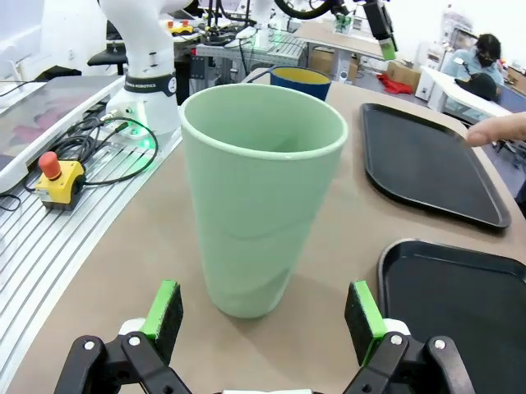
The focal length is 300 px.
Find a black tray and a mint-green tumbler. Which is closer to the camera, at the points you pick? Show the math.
Black tray: pixel (421, 163), depth ≈ 44.5 cm
Mint-green tumbler: pixel (269, 188), depth ≈ 12.7 cm
Compare the depths: 12.7 < 44.5
Closer: mint-green tumbler
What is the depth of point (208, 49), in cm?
152.5
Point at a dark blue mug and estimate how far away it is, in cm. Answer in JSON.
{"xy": [309, 84], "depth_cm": 32.2}
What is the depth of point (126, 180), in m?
0.553
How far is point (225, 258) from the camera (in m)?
0.171
